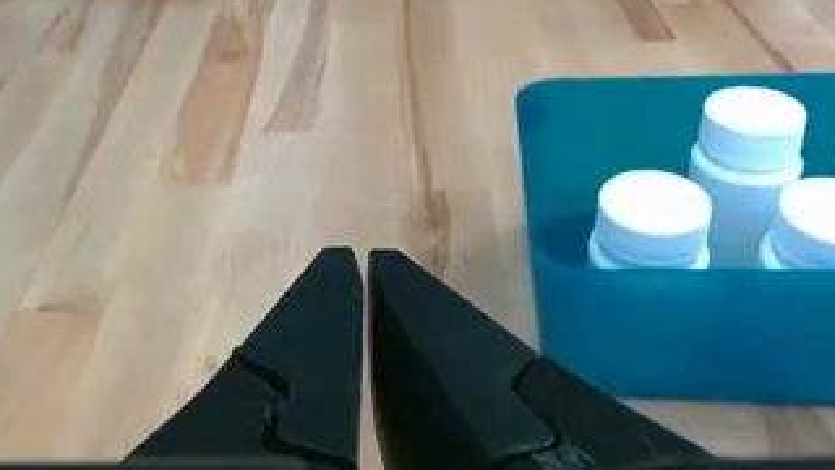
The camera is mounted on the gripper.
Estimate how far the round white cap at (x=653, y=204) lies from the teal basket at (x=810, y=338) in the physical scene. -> 2.5 inches
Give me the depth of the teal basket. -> 10.8 inches
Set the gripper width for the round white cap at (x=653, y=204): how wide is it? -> 1.4 inches
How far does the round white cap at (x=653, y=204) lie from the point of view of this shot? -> 11.3 inches
